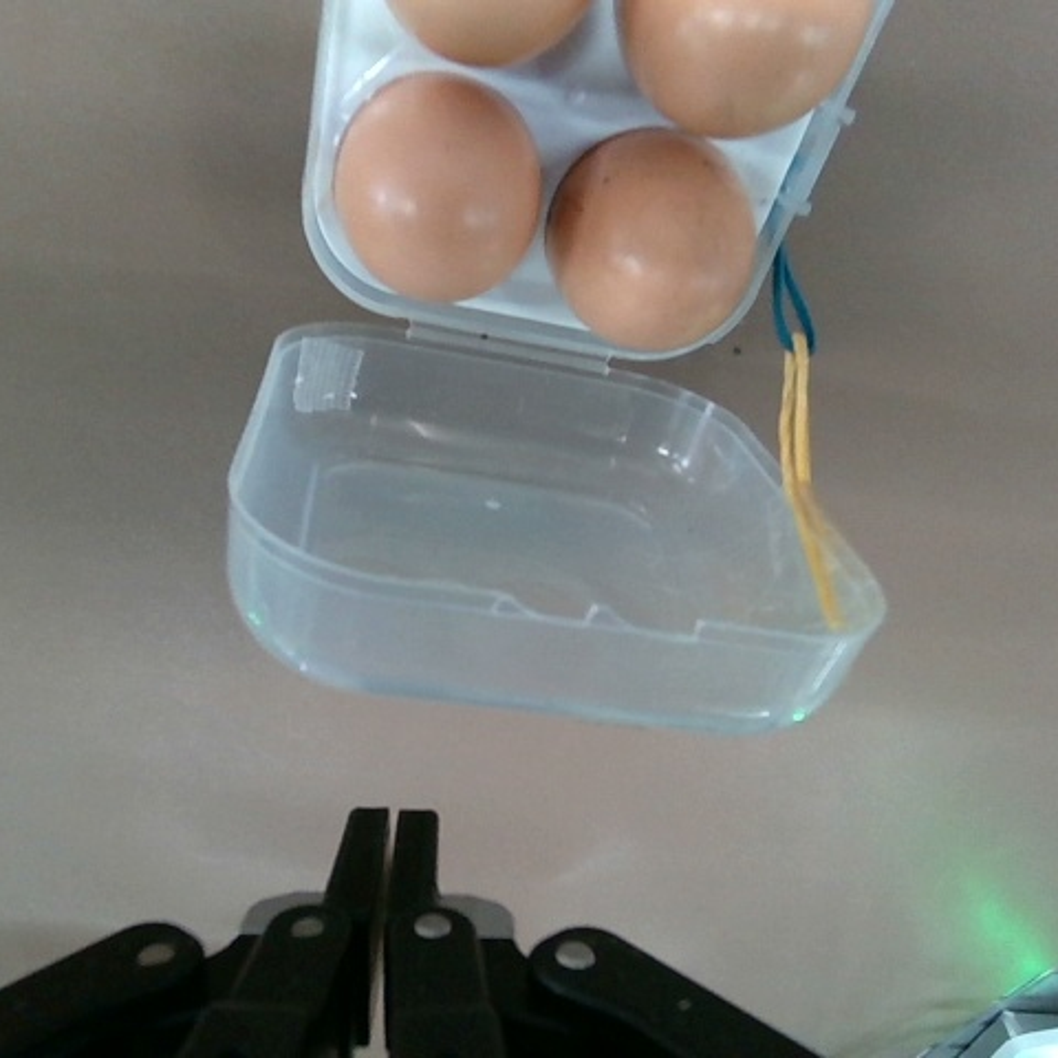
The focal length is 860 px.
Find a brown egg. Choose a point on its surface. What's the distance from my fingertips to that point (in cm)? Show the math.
Where the fingertips would meet: pixel (394, 861), depth ≈ 16.4 cm
Brown egg: pixel (649, 219), depth ≈ 16.7 cm
Ahead = object depth - fingertip depth = 16.7 - 16.4 = 0.3 cm
Right of the fingertips ≈ 5.0 cm
Down from the fingertips ≈ -12.5 cm
Straight-line distance = √(ahead² + right² + down²) = √(0.3² + 5.0² + (-12.5)²) = 13.5 cm
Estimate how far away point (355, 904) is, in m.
0.127
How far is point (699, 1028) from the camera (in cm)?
9.5
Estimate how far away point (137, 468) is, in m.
0.259
